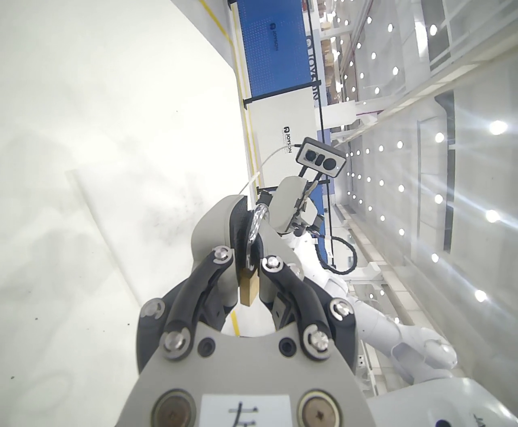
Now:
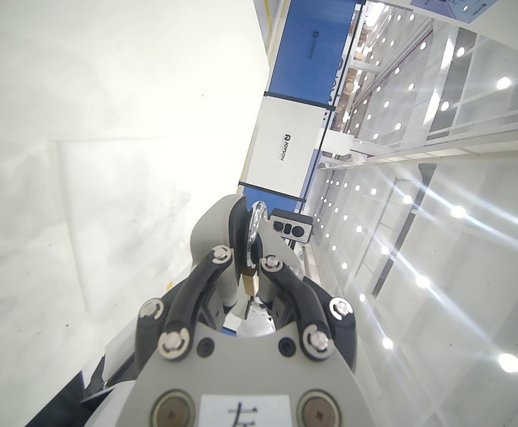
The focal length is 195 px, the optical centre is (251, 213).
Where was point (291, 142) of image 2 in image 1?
[292, 132]
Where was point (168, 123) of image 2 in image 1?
[154, 139]
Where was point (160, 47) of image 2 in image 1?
[124, 83]
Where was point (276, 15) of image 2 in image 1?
[231, 30]
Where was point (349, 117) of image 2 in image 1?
[341, 85]
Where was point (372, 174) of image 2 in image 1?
[390, 129]
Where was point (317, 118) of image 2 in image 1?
[307, 99]
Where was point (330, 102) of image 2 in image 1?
[313, 79]
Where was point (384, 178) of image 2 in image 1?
[405, 126]
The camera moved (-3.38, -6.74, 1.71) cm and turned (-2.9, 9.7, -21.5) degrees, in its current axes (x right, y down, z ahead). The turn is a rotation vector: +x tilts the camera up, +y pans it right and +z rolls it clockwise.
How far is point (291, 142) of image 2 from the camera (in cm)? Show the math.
Match in image 1: (292, 132)
Lens distortion: small
Corrected for the turn = (292, 132) rotated by (2.9, -9.7, 21.5) degrees = (288, 138)
Parallax in y = 138 - 142 = -4 px, too small to triangulate
Depth by eye ~ 291.5 cm
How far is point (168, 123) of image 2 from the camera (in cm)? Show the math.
Match in image 1: (154, 139)
Lens distortion: small
Corrected for the turn = (154, 139) rotated by (2.9, -9.7, 21.5) degrees = (148, 79)
Parallax in y = 79 - 123 = -44 px
Pixels from centre = 79 - 213 = -134 px
Depth = (focal length * move down - pixels from centre * move ahead) / parallax = (195 * (-6.74) - (-134) * 1.71) / (-44) = (-1314.3 - (-229.14)) / (-44) = -1085.16 / (-44) = 24.7 cm
